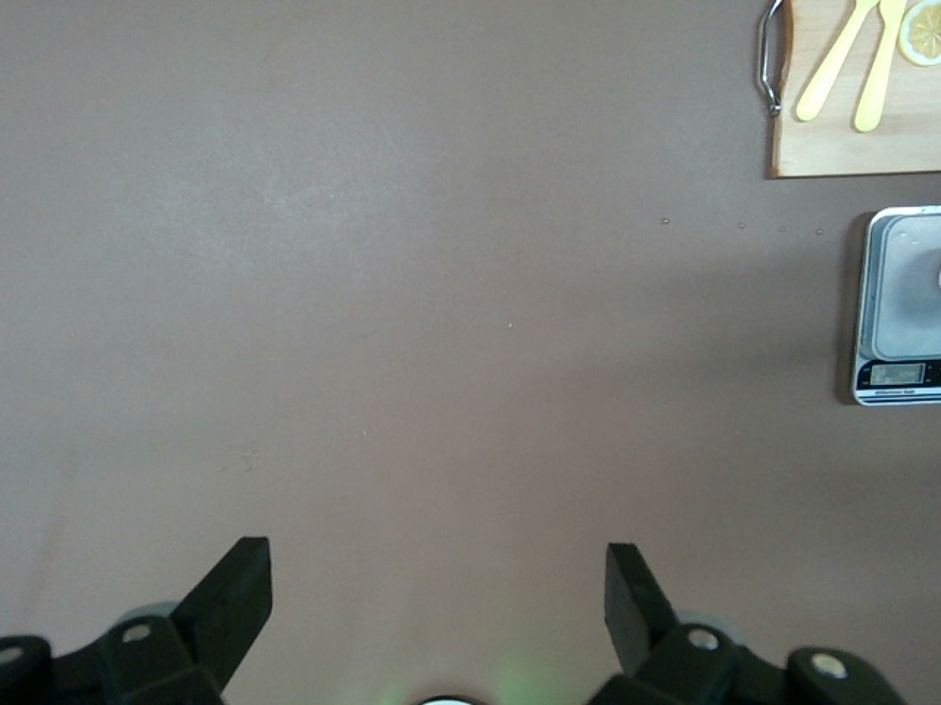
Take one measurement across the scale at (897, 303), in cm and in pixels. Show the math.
Physical size: about 20.4 cm
Edge pixels: (896, 207), (896, 404)
Size in the image = 404 - 207 = 197 px
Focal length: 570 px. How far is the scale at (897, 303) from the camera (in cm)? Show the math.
Depth = focal length * physical size / size in the image = 570 * 20.4 / 197 = 59.0 cm
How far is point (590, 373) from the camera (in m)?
0.615
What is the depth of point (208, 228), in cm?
58.7
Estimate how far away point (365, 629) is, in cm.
68.6
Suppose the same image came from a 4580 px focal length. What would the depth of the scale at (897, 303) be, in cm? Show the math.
Depth = focal length * physical size / size in the image = 4580 * 20.4 / 197 = 474.3 cm
